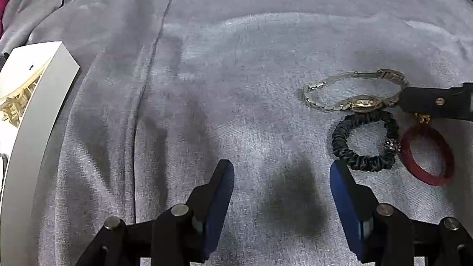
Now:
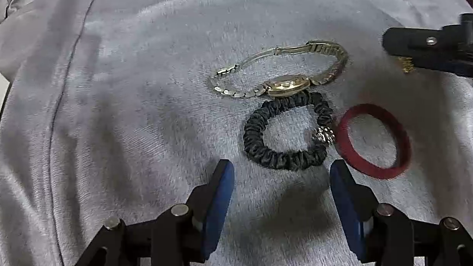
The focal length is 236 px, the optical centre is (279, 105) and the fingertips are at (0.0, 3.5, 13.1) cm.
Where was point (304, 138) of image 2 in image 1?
[376, 147]
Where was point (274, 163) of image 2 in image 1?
[358, 164]
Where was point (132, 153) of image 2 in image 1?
[228, 148]
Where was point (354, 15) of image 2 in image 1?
[412, 47]
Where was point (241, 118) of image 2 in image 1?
[327, 127]
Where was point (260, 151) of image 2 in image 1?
[348, 154]
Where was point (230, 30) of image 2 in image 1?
[312, 52]
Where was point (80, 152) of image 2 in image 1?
[172, 142]
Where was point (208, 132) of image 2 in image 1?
[301, 136]
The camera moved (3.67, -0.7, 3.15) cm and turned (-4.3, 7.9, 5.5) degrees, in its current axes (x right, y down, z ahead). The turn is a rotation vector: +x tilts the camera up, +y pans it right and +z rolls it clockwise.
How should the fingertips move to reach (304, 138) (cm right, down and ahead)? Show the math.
Same point in image 1: (376, 147)
Lens distortion: too large to triangulate
Estimated depth ≈ 14.2 cm
Right of the camera = (x − centre x) × depth ÷ focal length = (304 − 279) × 14.2 ÷ 236 = 1.5 cm
Down from the camera = (y − centre y) × depth ÷ focal length = (138 − 105) × 14.2 ÷ 236 = 2.0 cm
Offset = (right, down, depth) − fingertips = (1.5, 2.0, 14.2) − (0.0, 3.5, 13.1) = (1.5, -1.5, 1.1) cm
If I closed now, would that point be between the fingertips? maybe
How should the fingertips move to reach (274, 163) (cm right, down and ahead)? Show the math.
Same point in image 1: (358, 164)
Lens distortion: too large to triangulate
Estimated depth ≈ 12.7 cm
Right of the camera = (x − centre x) × depth ÷ focal length = (274 − 279) × 12.7 ÷ 236 = -0.3 cm
Down from the camera = (y − centre y) × depth ÷ focal length = (163 − 105) × 12.7 ÷ 236 = 3.1 cm
Offset = (right, down, depth) − fingertips = (-0.3, 3.1, 12.7) − (0.0, 3.5, 13.1) = (-0.3, -0.4, -0.4) cm
If I closed now, would that point be between the fingertips? yes
